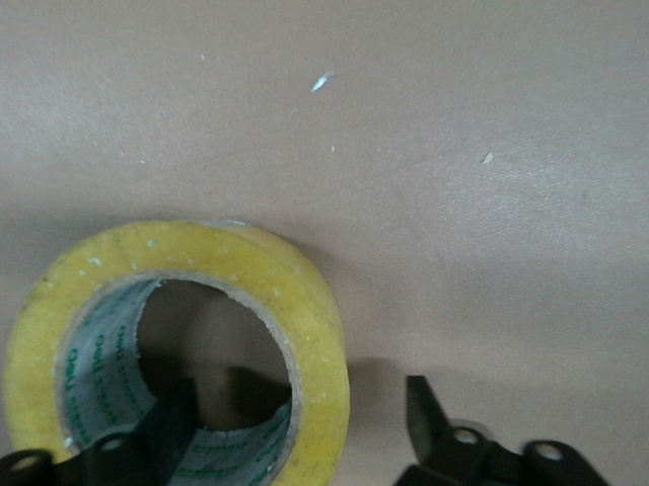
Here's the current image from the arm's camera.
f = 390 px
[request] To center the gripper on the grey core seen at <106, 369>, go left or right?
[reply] left
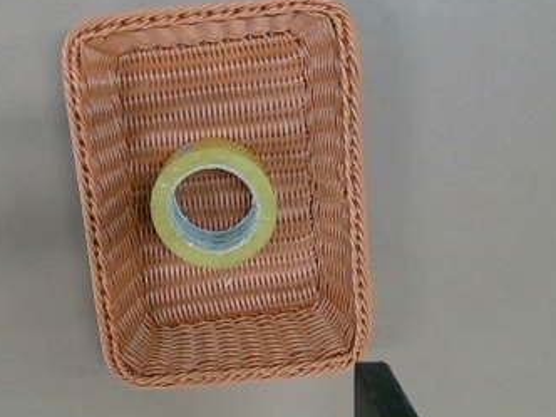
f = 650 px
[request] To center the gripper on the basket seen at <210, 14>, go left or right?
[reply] right
